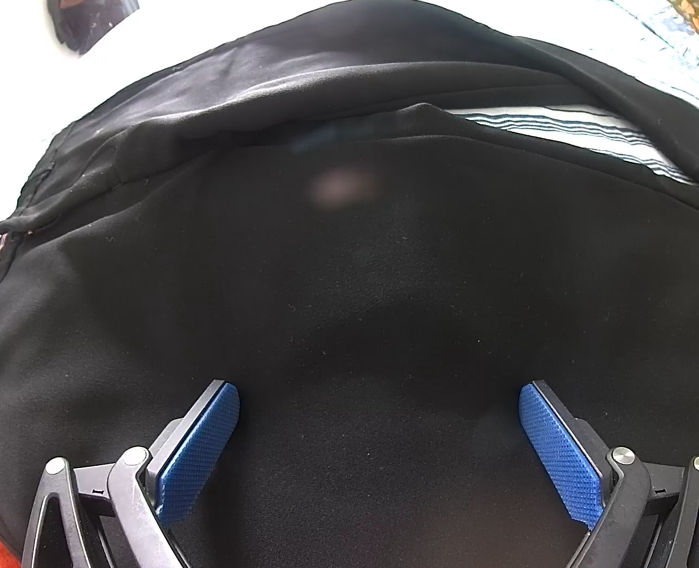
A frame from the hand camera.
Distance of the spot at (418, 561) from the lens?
about 7.8 centimeters
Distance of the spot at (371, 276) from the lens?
about 12.0 centimeters
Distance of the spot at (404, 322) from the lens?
about 11.3 centimeters
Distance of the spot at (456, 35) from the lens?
about 14.2 centimeters
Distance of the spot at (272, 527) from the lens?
about 8.8 centimeters
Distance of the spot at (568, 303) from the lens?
about 10.7 centimeters
